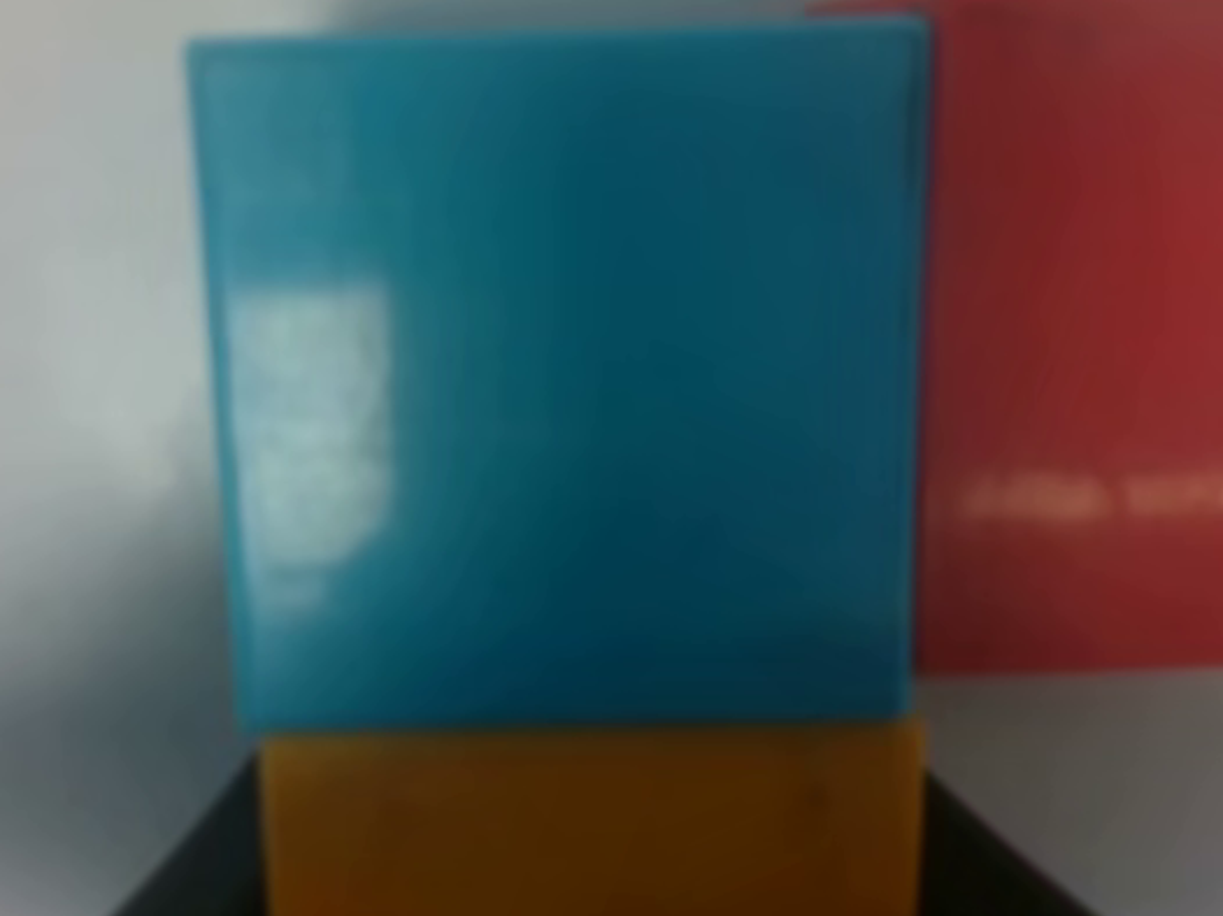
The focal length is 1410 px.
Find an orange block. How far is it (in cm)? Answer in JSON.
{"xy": [589, 868], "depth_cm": 9.0}
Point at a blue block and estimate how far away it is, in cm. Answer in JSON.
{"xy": [554, 380], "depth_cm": 8.1}
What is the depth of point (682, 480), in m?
0.083
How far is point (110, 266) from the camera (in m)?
0.119
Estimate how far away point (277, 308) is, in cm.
8.1
